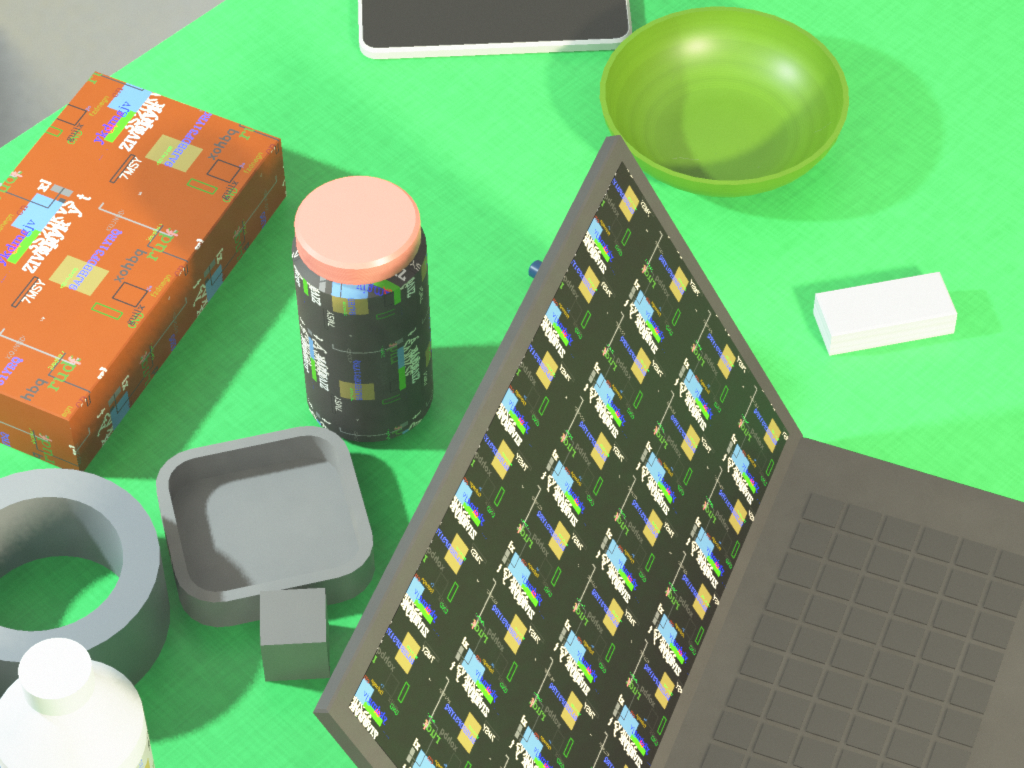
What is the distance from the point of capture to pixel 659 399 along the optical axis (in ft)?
4.293

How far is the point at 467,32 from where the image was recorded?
159.5 cm

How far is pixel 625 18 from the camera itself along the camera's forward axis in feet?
5.252

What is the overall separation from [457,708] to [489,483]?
0.096 meters

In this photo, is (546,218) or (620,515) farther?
(546,218)

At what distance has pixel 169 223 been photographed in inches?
57.35

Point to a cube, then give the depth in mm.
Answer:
(294,634), 1317 mm

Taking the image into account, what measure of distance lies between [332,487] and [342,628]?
8.1cm

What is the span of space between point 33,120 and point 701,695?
164.0cm

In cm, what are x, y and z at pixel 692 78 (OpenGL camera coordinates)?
(9.9, 16.8, -157.2)

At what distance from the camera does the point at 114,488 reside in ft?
4.424

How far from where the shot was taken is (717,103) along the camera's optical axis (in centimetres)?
156.5

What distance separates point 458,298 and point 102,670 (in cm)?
34.9

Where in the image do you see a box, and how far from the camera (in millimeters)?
[117, 255], 1443 millimeters

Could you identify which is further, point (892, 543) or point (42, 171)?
point (42, 171)

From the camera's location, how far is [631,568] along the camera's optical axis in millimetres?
1281

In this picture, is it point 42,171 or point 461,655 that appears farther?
point 42,171

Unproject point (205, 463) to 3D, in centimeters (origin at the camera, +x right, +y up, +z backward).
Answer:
(-15.0, -3.9, -139.9)

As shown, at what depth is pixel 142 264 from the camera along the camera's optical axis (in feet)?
4.723
